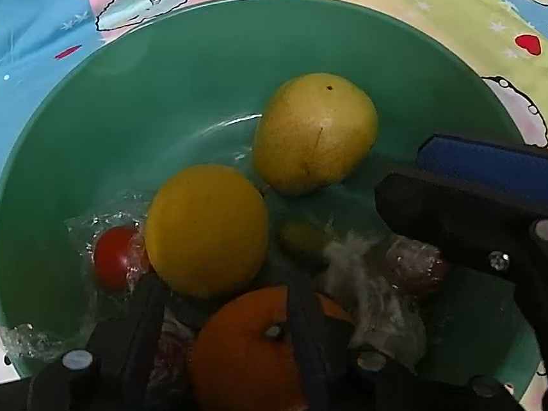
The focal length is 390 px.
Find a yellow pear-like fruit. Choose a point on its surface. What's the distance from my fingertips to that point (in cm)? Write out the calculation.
Where the fingertips would meet: pixel (229, 289), depth ~ 13.1 cm
Yellow pear-like fruit: pixel (314, 134), depth ~ 17.1 cm
Forward = object depth - fingertip depth = 17.1 - 13.1 = 4.0 cm
Right of the fingertips ~ 3.8 cm
Down from the fingertips ~ -5.8 cm
Distance = sqrt(forward**2 + right**2 + down**2) = sqrt(4.0**2 + 3.8**2 + (-5.8)**2) = 8.0 cm
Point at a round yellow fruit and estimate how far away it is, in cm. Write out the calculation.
Position in the image: (207, 240)
Edge pixels: (206, 164), (206, 298)
Span in pixels = 298 - 164 = 134 px
Physical span ~ 5.5 cm
Depth = focal length * physical span / span in pixels = 390 * 5.5 / 134 = 16.0 cm
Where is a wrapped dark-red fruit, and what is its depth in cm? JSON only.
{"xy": [413, 269], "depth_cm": 14.7}
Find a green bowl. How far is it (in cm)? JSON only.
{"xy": [203, 70], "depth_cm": 20.0}
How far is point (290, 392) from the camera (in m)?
0.109
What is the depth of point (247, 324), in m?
0.126
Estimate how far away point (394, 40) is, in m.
0.163
